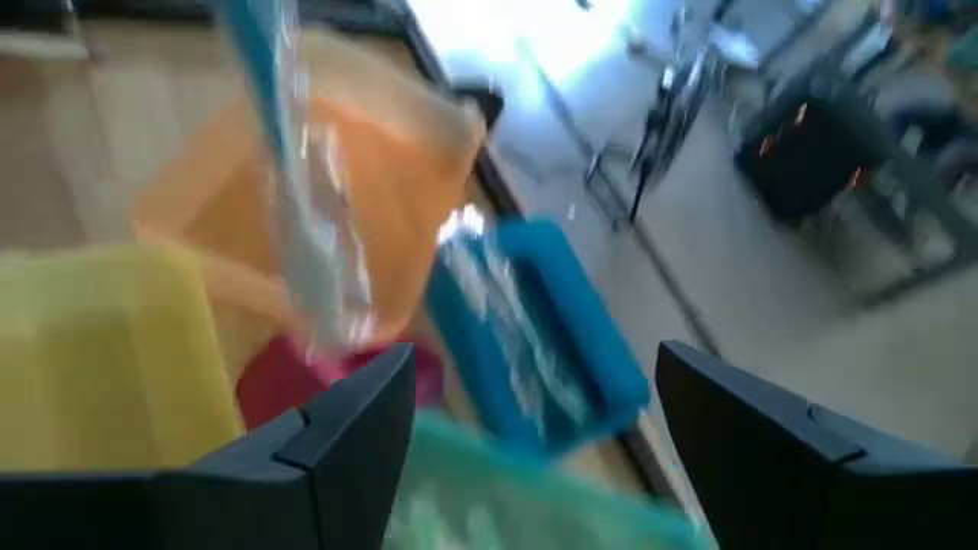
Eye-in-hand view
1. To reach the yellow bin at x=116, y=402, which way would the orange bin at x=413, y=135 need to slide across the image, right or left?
left
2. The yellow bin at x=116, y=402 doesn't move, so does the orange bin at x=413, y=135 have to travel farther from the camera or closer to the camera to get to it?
closer
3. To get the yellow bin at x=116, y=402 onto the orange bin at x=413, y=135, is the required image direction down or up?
up
